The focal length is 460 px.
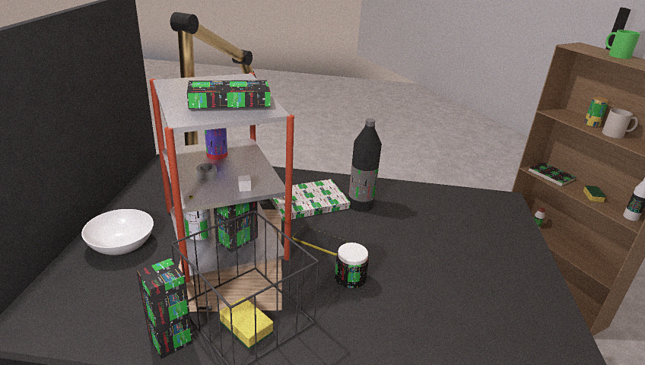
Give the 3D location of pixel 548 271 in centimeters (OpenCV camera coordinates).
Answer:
(65.1, 25.5, 132.9)

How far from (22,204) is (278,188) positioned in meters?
0.62

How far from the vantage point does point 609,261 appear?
2.22 meters

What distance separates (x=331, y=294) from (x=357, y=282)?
3.00 inches

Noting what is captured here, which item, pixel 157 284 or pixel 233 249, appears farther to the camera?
pixel 233 249

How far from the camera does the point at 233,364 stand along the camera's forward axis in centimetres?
96.1

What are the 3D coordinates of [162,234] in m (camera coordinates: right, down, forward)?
(-0.476, 0.155, 1.376)

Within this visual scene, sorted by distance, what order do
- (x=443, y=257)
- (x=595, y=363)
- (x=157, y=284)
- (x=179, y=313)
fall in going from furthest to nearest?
(x=443, y=257) → (x=595, y=363) → (x=179, y=313) → (x=157, y=284)

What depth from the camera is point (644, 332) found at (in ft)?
7.44

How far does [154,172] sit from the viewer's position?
168.9cm

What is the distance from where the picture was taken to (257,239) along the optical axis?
1.36 meters

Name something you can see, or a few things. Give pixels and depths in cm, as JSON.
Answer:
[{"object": "block", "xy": [244, 183], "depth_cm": 117.8}, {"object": "jar", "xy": [351, 265], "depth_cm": 118.0}, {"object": "sponge", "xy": [246, 323], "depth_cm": 104.8}, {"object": "box", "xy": [166, 306], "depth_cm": 94.3}]

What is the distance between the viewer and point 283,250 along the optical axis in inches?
51.97

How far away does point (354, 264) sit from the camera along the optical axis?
117.7cm

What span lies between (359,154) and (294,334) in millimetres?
605

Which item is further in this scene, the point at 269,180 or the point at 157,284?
the point at 269,180

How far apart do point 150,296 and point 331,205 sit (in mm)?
731

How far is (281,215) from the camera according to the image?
1.48 m
